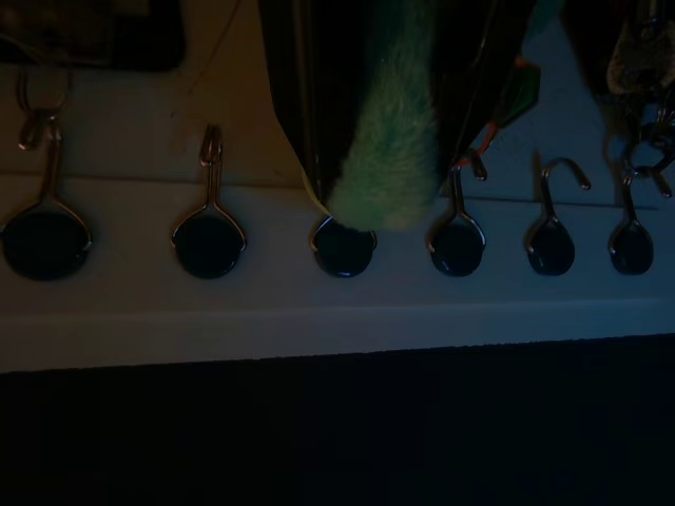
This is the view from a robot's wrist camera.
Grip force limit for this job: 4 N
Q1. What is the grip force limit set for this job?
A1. The grip force limit is 4 N.

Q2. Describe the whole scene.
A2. A dim view shows a row of six metal hooks with dark round bases along a pale ledge or strip. A fuzzy green-teal item hangs down in front of them between dark, angled shapes at the top. The area below the pale strip is almost black.

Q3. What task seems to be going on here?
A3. The gripper seems to be hanging a fuzzy item on a hook or taking it off one.

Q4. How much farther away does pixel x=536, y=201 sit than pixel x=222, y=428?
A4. Approximately 3 cm.

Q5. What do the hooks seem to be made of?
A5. Shiny bent metal wire

